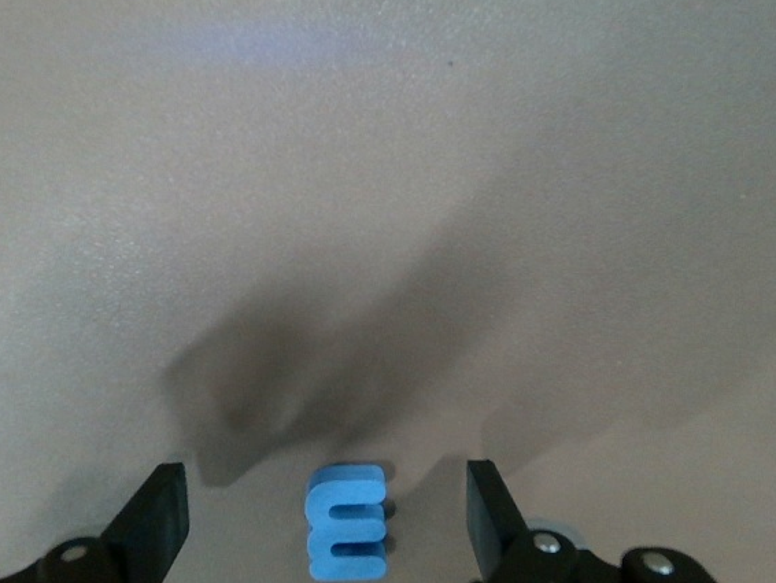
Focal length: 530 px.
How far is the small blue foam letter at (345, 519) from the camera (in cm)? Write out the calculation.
True size: about 3.5 cm
Edge pixels: (345, 465), (345, 579)
Apparent size = 579 - 465 = 114 px
Distance from the camera = focal length * true size / apparent size = 530 * 3.5 / 114 = 16.3 cm
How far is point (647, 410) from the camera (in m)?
0.157
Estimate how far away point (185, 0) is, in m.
0.126
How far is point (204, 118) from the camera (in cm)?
13.3
